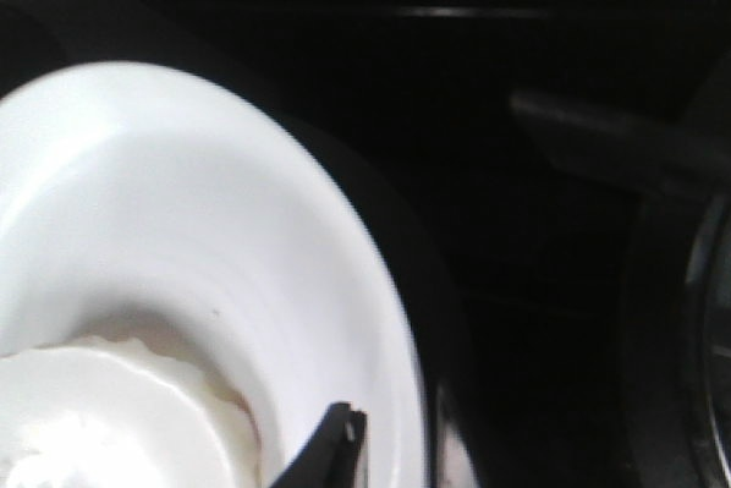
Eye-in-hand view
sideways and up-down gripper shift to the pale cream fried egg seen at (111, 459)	left: 8.4 cm and down: 4.0 cm
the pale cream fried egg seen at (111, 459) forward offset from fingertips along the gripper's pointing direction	4.9 cm
